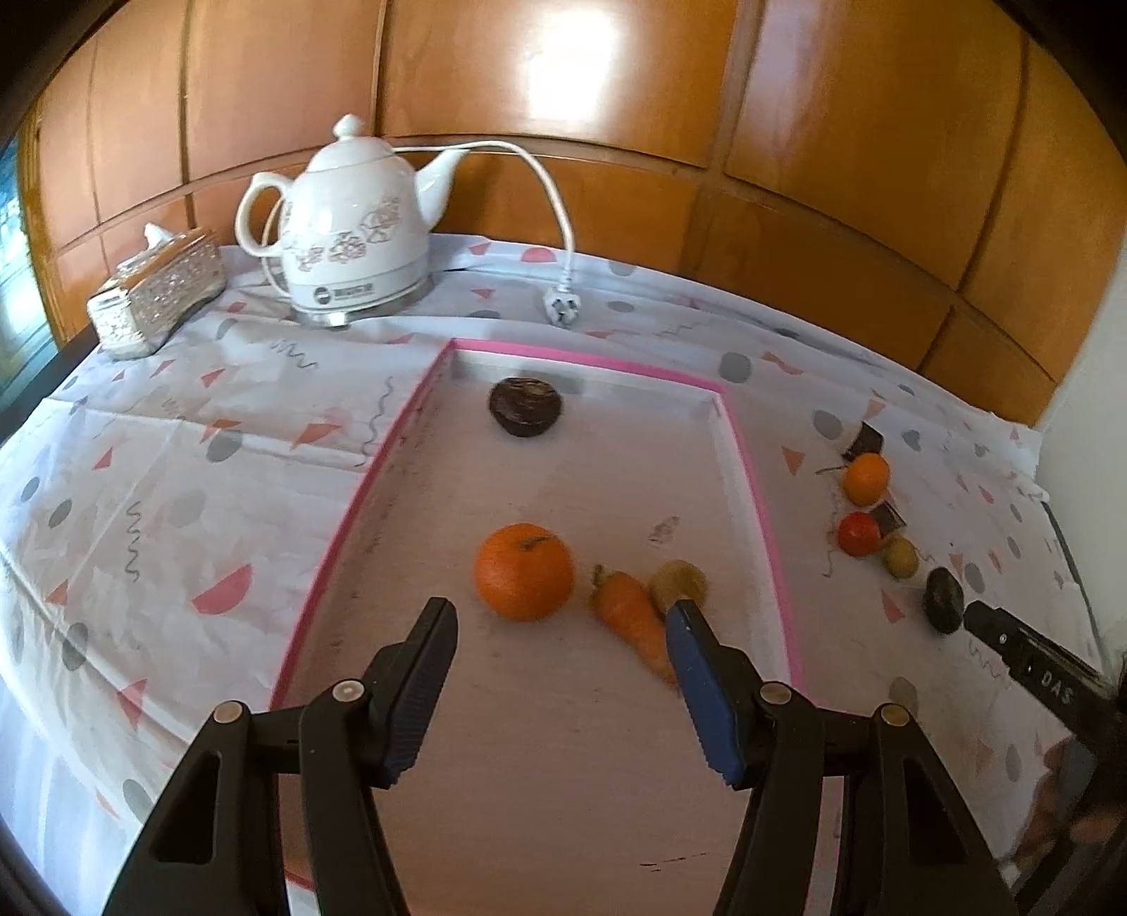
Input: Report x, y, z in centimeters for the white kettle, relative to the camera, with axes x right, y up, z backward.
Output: (-17.0, 21.7, -27.6)
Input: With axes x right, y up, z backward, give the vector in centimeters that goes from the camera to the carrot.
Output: (2.7, -4.8, -16.6)
